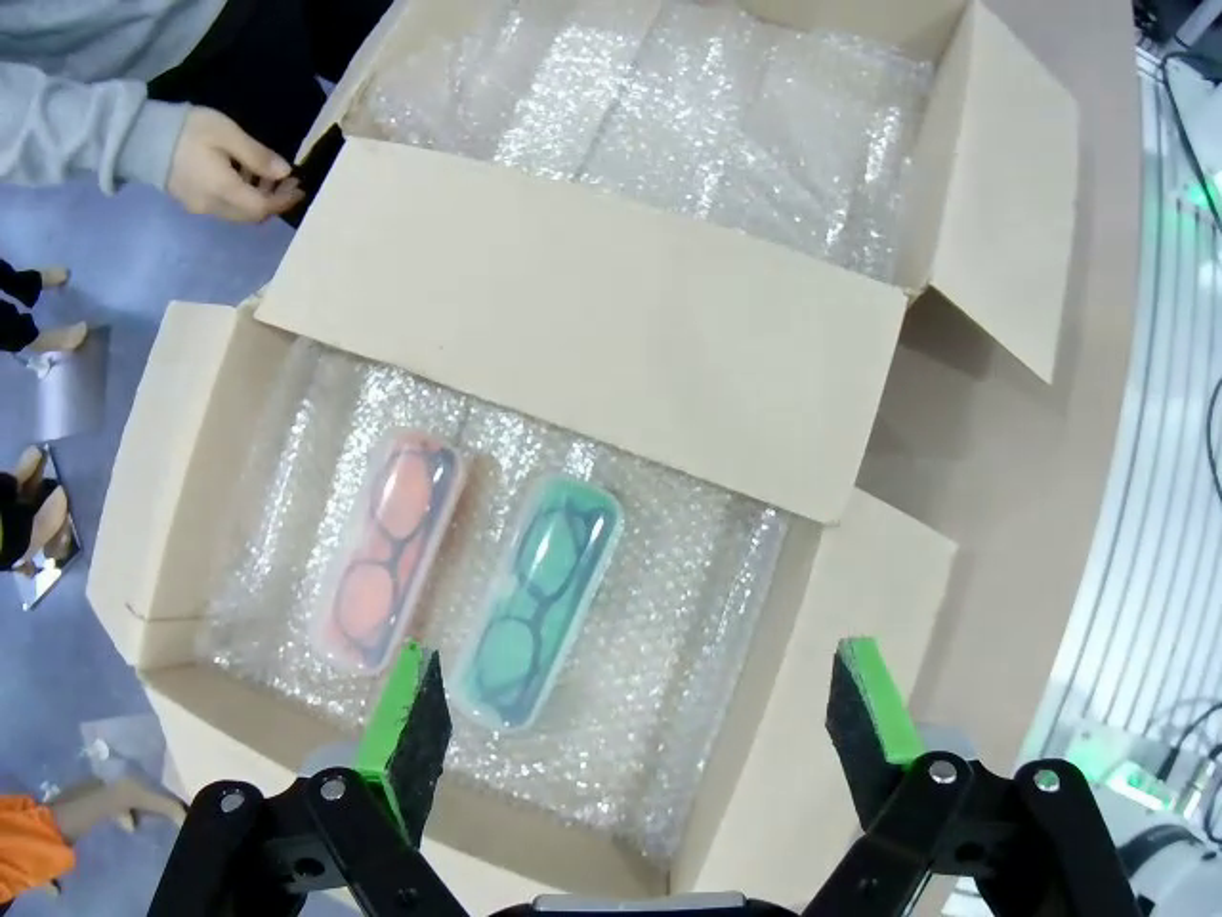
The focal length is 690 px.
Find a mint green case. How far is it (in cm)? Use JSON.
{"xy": [539, 597], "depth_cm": 39.8}
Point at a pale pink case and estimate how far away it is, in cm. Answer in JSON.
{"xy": [394, 545], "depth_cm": 43.8}
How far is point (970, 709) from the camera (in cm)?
39.4
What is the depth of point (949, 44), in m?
0.40
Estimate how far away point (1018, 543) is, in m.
0.40
